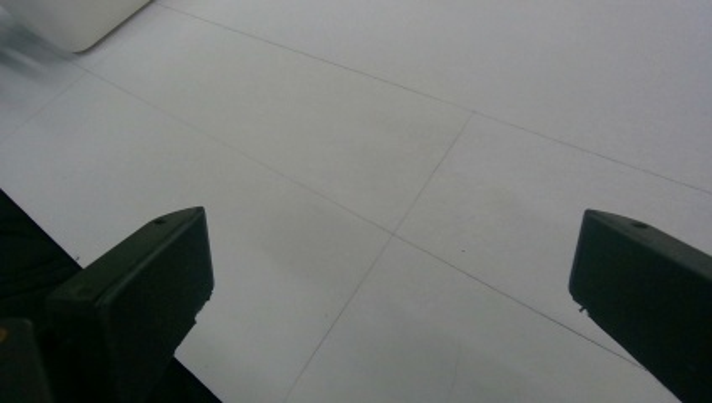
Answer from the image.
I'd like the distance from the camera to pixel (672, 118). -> 19.4cm
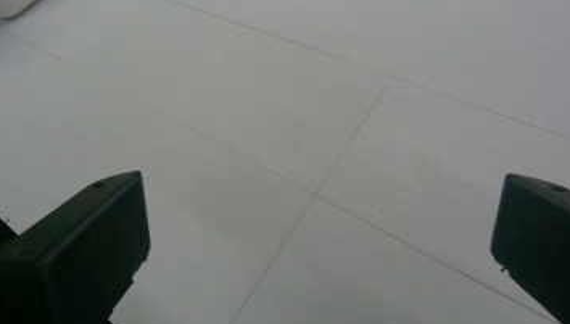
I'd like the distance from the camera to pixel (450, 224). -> 17.0cm
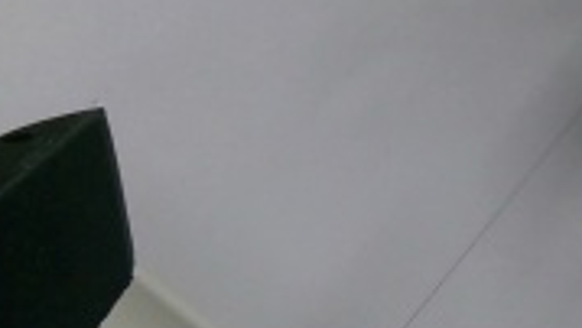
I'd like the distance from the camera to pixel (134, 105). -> 34.2cm
